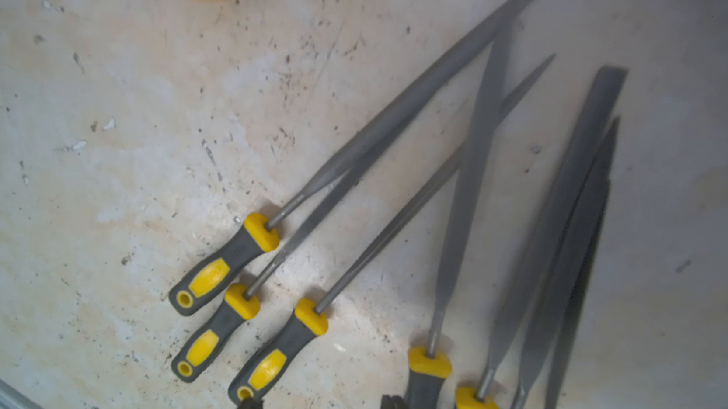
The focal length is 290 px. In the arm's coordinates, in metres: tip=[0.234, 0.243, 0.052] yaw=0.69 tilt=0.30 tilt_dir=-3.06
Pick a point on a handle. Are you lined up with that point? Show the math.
Handle: at (214, 272)
Spot straight below the gripper: (347, 322)
Error right in the picture: about -0.060 m
Error up in the picture: about 0.021 m
Picture right, in the arm's axes = (cos(yaw), sin(yaw)) = (cos(0.69), sin(0.69)) = (0.771, 0.637)
Picture up, in the arm's axes = (-sin(yaw), cos(yaw)) = (-0.637, 0.771)
Move = error right * picture right + error up * picture up = -0.060 * (0.771, 0.637) + 0.021 * (-0.637, 0.771) = (-0.060, -0.022) m
Goal = tip + move = (0.234, 0.243) + (-0.060, -0.022) = (0.174, 0.221) m
Length of the move = sqrt((-0.060)^2 + (-0.022)^2) = 0.064 m
Lined up (within 0.02 m)? 0.064 >= 0.02, so no
